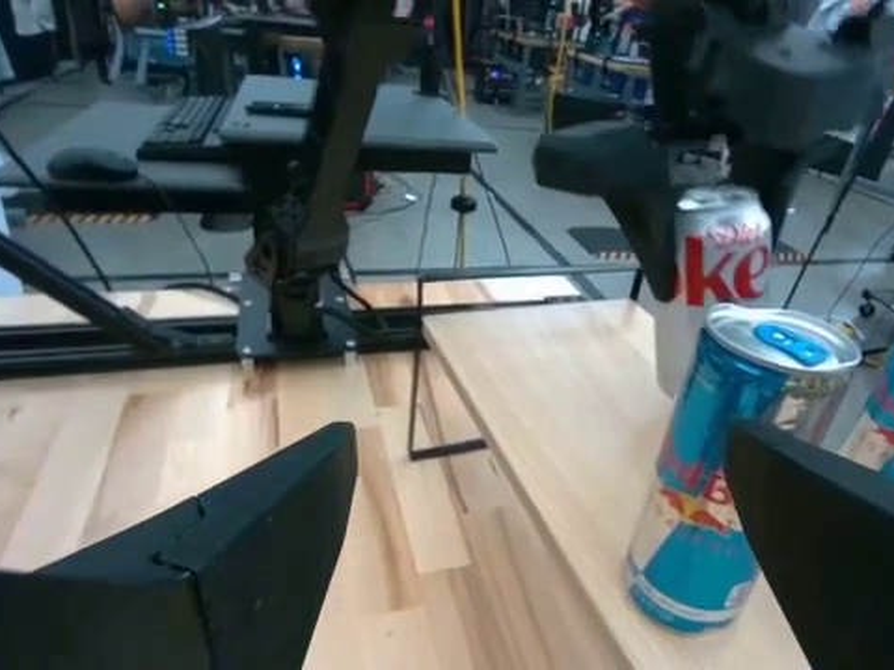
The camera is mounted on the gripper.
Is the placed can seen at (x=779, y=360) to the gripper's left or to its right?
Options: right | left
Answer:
right
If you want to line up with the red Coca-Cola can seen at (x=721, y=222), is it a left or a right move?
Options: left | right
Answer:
right
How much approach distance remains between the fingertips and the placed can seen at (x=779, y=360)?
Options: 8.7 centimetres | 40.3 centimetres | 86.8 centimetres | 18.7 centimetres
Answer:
8.7 centimetres
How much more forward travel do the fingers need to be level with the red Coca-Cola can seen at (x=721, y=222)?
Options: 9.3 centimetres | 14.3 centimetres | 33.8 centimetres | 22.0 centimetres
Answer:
22.0 centimetres
